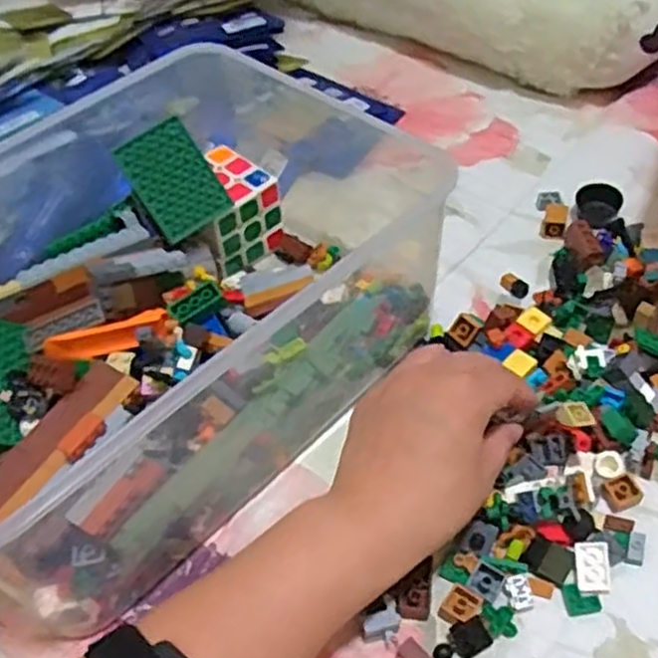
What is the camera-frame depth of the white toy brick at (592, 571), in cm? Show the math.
Edge pixels: (591, 541), (595, 594)
True size across the view ≈ 2.7 cm
Apparent size = √((595 - 591)² + (594 - 541)²) = 53 px
Focal length ≈ 770 px
Distance from the camera = focal length · true size / apparent size = 770 · 2.7 / 53 = 39.2 cm
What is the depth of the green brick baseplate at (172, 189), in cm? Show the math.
Edge pixels: (142, 133), (201, 230)
True size across the view ≈ 7.2 cm
Apparent size = √((201 - 142)² + (230 - 133)²) = 114 px
Distance from the camera = focal length · true size / apparent size = 770 · 7.2 / 114 = 48.6 cm
